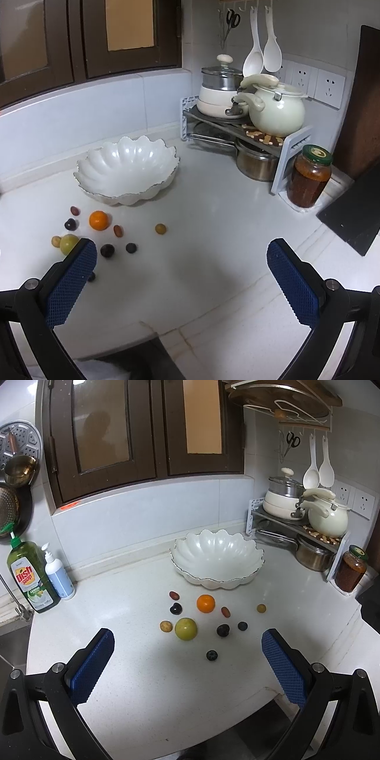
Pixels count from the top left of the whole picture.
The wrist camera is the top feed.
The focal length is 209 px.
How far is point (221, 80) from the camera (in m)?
0.548
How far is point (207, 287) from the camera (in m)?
0.326
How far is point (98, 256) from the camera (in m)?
0.376
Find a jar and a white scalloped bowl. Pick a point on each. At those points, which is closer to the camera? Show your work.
Jar: at (309, 176), depth ≈ 41.6 cm
White scalloped bowl: at (128, 170), depth ≈ 60.8 cm
Depths: 41.6 < 60.8
Answer: jar
